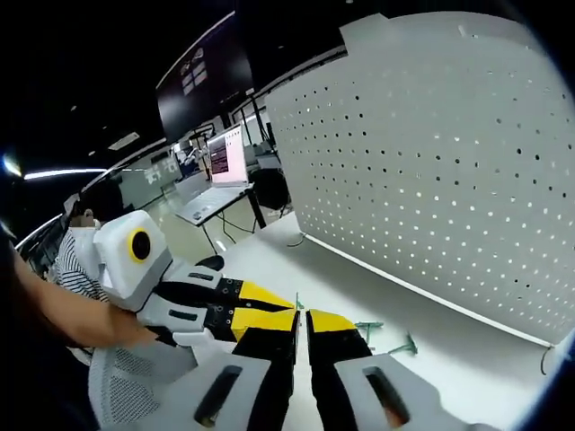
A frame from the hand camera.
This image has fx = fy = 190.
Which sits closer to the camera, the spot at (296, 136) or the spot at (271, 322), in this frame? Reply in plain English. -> The spot at (271, 322) sits closer.
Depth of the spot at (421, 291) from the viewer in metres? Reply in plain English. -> 0.266 metres.
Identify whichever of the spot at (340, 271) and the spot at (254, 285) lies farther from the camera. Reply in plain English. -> I'd go with the spot at (340, 271).
